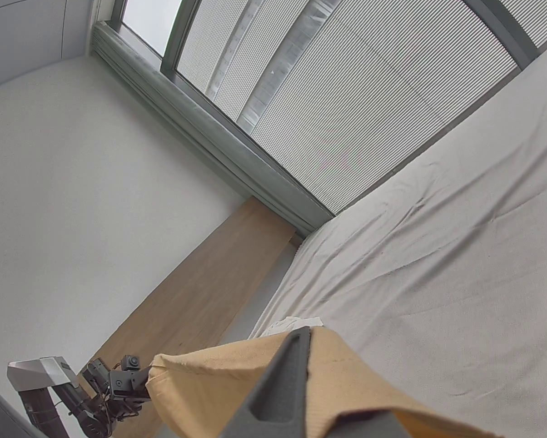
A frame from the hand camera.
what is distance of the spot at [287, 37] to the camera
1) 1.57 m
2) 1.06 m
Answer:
2)
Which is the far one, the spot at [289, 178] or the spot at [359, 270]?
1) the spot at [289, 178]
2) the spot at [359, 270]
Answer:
1)
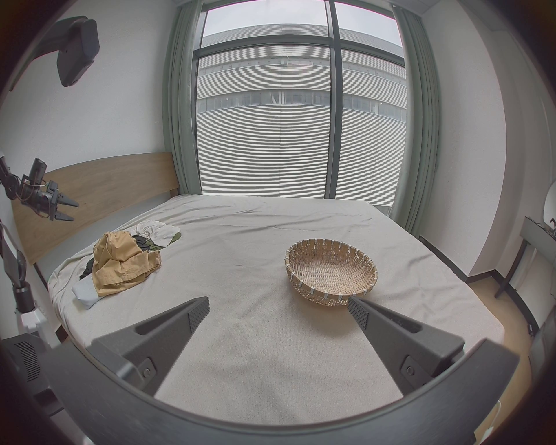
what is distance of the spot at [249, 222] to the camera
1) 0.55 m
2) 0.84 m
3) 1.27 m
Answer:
2)
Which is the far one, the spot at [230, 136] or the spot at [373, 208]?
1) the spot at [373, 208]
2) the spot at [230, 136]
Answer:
2)
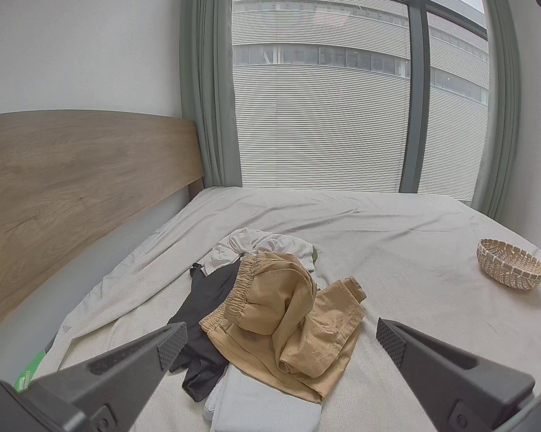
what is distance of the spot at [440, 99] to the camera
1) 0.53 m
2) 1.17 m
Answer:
2)
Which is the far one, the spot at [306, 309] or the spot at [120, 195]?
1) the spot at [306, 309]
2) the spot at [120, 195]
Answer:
2)
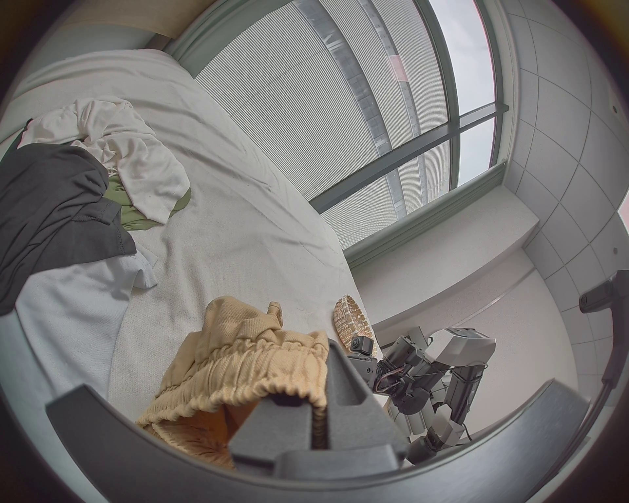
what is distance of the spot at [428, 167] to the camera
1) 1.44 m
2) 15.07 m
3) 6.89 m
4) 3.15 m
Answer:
1)
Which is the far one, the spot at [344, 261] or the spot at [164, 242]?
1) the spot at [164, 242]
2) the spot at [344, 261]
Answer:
2)
